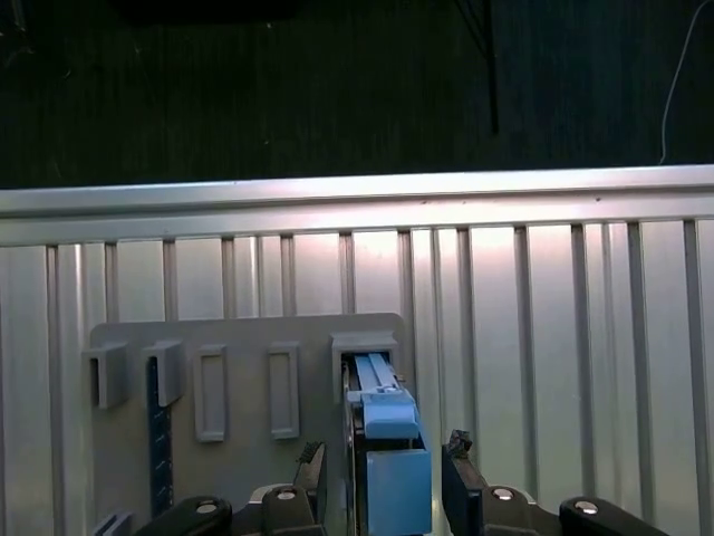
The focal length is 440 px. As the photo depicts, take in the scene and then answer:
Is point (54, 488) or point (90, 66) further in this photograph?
point (90, 66)

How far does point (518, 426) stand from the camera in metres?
0.297

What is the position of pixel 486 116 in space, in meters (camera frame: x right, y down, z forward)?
(0.335, -0.403, 1.134)

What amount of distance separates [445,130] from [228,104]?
22.02 inches

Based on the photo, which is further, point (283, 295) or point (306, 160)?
point (306, 160)

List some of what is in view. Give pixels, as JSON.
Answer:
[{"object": "disk", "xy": [379, 391]}]

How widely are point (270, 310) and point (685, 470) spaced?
0.303 m

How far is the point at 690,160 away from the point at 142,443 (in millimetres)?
1397

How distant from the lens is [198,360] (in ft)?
0.906

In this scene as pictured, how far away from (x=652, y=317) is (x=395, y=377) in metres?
0.209

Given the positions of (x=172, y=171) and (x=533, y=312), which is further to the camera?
(x=172, y=171)

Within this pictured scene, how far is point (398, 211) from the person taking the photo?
300 mm

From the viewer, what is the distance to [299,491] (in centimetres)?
10.8

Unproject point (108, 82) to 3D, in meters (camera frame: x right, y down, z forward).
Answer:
(-0.634, -0.487, 1.115)

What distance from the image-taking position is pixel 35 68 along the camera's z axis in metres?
1.115

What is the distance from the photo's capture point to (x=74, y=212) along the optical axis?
0.964 ft

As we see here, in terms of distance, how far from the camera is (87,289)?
11.53 inches

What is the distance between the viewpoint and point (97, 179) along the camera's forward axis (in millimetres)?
1114
